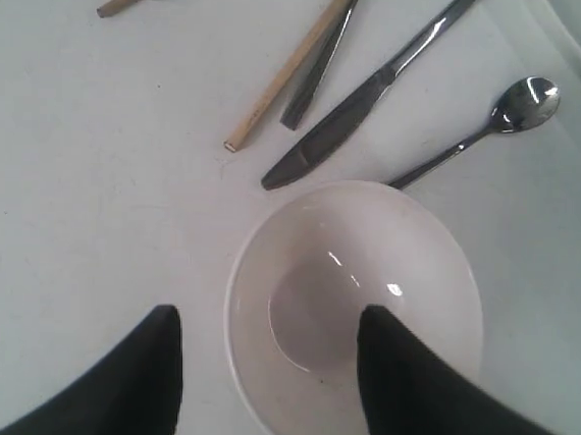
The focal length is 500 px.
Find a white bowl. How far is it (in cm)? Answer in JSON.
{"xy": [353, 245], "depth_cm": 24.5}
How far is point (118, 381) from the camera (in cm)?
8.2
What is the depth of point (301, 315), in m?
0.245
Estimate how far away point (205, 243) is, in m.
0.245
